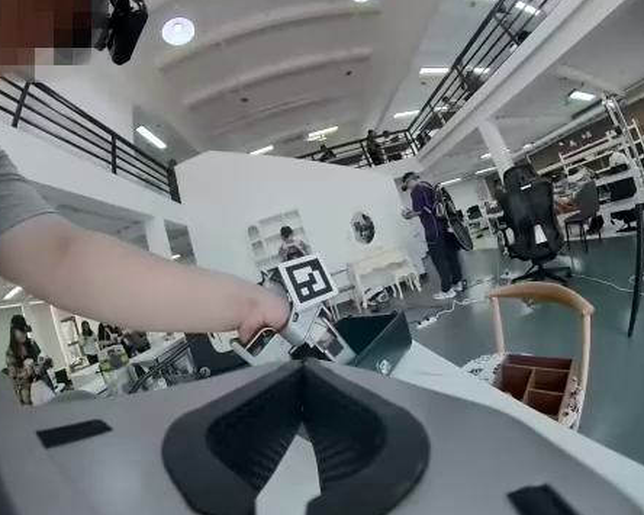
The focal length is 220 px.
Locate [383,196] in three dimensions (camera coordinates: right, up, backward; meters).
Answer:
(1.106, 1.080, -3.788)

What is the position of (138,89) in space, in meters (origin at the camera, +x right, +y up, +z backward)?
(-3.452, 3.271, -2.737)

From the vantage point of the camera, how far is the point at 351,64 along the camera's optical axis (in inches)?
198.23

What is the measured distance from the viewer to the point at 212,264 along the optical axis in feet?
11.38

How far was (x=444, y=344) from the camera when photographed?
5.099 ft

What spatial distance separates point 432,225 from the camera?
260.6 centimetres

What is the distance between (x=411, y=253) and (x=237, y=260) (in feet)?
9.97

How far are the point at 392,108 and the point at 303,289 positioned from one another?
866.1 cm

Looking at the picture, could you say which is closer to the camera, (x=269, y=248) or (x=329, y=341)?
(x=329, y=341)

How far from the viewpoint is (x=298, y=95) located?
5638mm

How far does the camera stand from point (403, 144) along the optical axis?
553.4 cm

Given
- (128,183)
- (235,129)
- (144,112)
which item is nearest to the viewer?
(128,183)

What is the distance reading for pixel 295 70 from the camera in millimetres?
4750

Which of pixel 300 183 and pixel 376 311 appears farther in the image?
pixel 300 183

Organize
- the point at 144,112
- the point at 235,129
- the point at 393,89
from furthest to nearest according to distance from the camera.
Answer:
the point at 235,129 → the point at 393,89 → the point at 144,112

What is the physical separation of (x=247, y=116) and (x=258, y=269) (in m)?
5.24

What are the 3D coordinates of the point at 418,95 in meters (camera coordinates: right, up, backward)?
(3.422, 5.560, -6.290)

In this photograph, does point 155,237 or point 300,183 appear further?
point 300,183

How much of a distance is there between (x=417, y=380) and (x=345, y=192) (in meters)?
3.65

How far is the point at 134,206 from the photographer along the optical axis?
2226 millimetres

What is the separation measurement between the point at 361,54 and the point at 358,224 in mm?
5128

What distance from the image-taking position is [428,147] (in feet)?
15.00

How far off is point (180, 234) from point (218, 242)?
125.2cm
